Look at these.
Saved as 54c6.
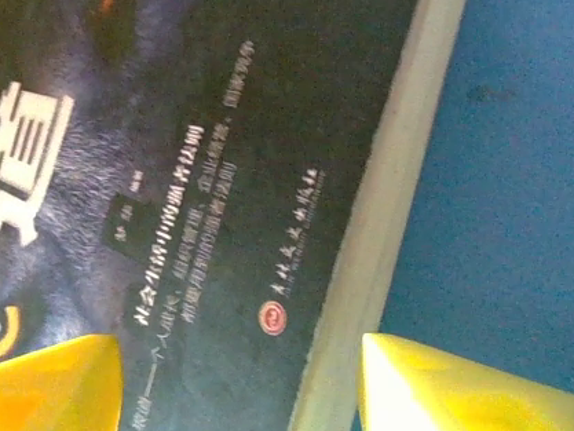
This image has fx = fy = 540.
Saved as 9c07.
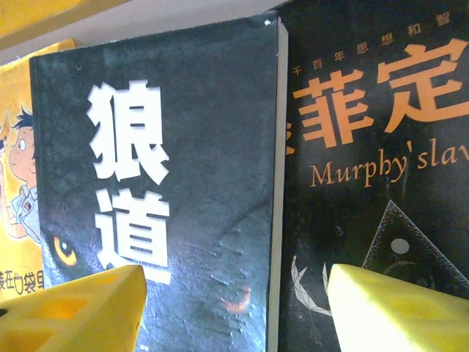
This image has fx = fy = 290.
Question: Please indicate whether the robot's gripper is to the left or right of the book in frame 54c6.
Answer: right

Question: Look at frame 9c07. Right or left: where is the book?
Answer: left

